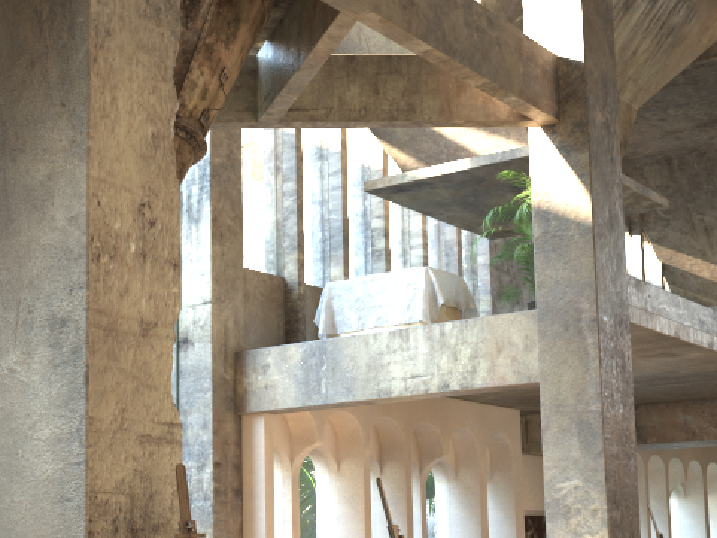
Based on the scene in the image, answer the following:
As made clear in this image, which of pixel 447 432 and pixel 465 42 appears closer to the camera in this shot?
pixel 465 42

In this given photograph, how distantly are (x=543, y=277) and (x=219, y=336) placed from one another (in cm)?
407

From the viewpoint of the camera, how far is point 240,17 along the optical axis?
10035 millimetres

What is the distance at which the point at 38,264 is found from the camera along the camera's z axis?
6.05 metres

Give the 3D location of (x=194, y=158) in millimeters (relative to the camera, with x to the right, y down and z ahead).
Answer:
(-1294, -862, 10392)

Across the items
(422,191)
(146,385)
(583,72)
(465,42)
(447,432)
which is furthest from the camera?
(447,432)

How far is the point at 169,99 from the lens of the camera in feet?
21.3

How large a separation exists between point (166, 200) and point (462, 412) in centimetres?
1230

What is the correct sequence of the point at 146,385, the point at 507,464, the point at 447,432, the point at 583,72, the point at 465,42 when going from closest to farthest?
the point at 146,385, the point at 465,42, the point at 583,72, the point at 447,432, the point at 507,464

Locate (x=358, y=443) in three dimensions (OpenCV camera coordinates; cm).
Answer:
(0, 216, 1611)

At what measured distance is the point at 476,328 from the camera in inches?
514

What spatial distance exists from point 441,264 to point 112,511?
13.8 metres

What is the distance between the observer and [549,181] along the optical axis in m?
12.4

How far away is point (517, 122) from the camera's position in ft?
40.8

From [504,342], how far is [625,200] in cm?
486

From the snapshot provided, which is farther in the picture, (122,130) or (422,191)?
(422,191)

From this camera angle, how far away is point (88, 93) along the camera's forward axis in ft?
19.8

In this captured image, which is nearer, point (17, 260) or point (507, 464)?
point (17, 260)

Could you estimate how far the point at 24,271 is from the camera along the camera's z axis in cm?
610

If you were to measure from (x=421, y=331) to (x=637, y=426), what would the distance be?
695cm

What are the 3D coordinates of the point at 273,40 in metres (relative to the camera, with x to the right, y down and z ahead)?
(-0.76, -2.01, 11.79)

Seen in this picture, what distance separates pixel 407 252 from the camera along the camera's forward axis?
18470 millimetres

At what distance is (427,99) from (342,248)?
460cm
